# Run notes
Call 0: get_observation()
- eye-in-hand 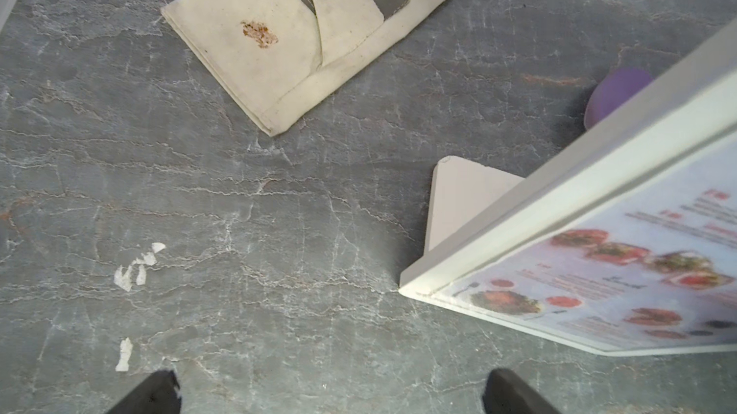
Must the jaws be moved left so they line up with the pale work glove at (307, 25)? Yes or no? yes
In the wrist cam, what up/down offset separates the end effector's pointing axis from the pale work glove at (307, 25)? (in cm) 8.7 centimeters up in the wrist view.
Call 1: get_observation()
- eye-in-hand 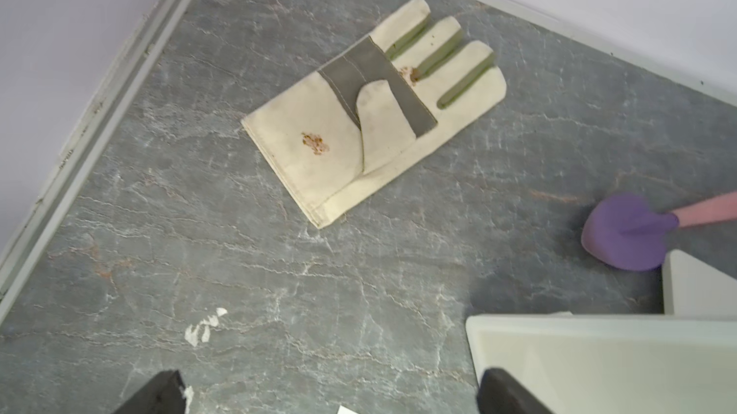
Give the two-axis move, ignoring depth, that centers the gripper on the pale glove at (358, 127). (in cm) 3.5 centimeters right and 0.1 centimeters up in the gripper's frame.
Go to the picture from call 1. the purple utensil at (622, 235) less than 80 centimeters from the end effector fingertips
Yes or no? yes
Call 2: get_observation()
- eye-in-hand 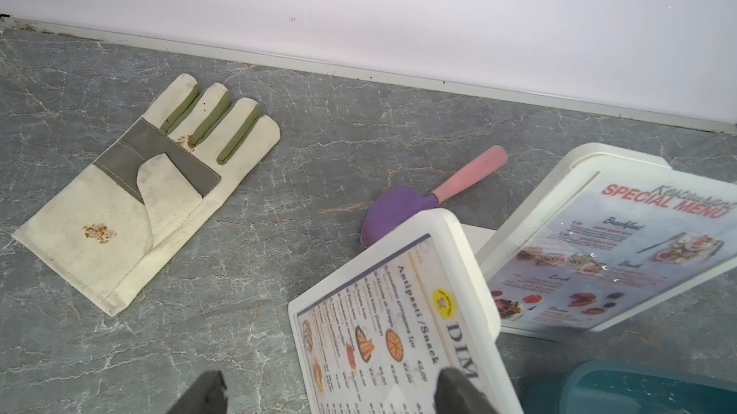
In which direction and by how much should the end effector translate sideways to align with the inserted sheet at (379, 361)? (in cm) For the inserted sheet at (379, 361): 3.6 centimeters right.
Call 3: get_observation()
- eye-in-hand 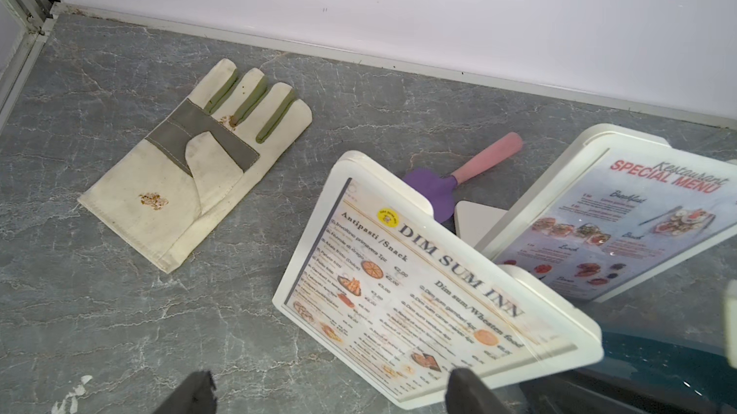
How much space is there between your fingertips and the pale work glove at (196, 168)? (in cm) Estimated at 33.5 centimeters.
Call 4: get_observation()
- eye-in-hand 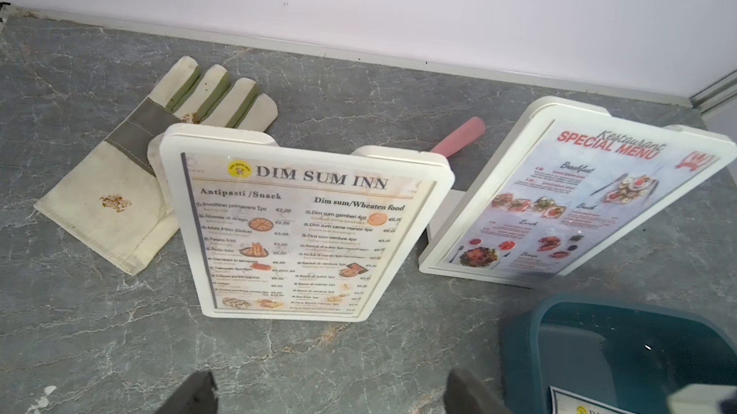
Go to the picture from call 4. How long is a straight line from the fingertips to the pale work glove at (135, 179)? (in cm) Roughly 35.5 centimeters.
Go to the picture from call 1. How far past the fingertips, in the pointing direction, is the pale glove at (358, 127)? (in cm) 26.8 centimeters ahead.
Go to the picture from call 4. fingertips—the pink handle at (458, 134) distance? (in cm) The gap is 41.8 centimeters.
